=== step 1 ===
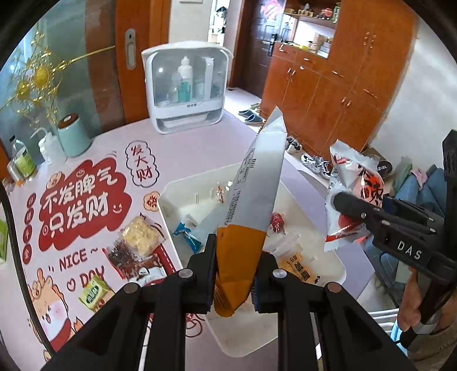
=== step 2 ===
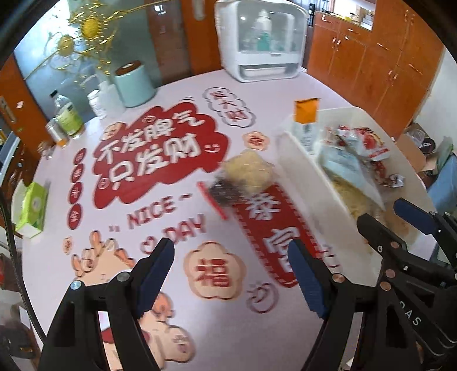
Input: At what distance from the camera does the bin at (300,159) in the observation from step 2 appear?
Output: The range from the camera to the bin at (300,159) in the observation from step 2 is 25.4 cm.
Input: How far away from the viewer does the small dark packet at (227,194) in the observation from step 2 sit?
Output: The distance from the camera to the small dark packet at (227,194) in the observation from step 2 is 28.0 cm.
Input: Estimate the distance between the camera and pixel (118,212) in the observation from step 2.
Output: The camera is separated from pixel (118,212) in the observation from step 2 by 29.2 cm.
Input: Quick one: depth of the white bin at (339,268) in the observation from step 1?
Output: The z-distance from the camera to the white bin at (339,268) in the observation from step 1 is 25.6 cm.
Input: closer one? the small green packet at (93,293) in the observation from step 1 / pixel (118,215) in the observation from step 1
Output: Of the small green packet at (93,293) in the observation from step 1 and pixel (118,215) in the observation from step 1, the shallower in depth is the small green packet at (93,293) in the observation from step 1.
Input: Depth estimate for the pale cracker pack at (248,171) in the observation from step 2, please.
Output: The pale cracker pack at (248,171) in the observation from step 2 sits 29.1 cm from the camera.
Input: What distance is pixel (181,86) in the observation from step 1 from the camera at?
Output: From where the picture was taken, pixel (181,86) in the observation from step 1 is about 49.2 cm away.
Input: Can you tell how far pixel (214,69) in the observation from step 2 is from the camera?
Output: The z-distance from the camera to pixel (214,69) in the observation from step 2 is 59.2 cm.
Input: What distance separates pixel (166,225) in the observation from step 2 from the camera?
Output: As far as I can tell, pixel (166,225) in the observation from step 2 is 27.7 cm from the camera.
